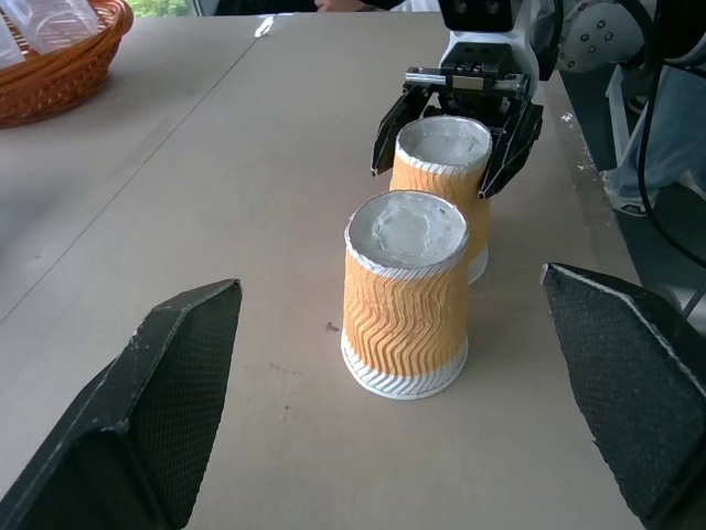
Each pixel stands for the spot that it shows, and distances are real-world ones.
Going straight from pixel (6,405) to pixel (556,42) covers 16.2 inches.
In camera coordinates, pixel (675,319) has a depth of 2.7 inches.
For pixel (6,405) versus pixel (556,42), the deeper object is pixel (556,42).
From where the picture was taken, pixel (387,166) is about 10.8 inches away.
